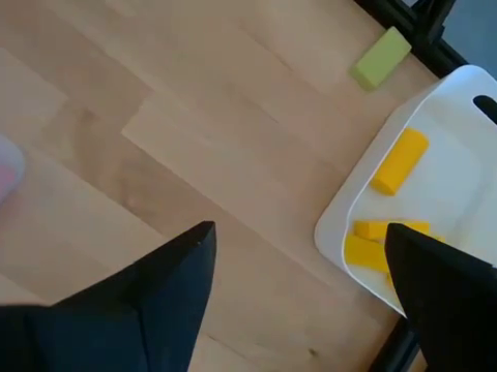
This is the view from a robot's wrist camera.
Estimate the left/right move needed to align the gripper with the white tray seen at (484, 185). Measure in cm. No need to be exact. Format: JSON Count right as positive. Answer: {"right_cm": 21}
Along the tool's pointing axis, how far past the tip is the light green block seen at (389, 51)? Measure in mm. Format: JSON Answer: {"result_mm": 257}
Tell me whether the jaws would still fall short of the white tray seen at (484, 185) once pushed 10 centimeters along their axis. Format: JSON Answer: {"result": true}
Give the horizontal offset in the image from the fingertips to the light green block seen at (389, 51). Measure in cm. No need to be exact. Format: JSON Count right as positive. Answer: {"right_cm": 11}
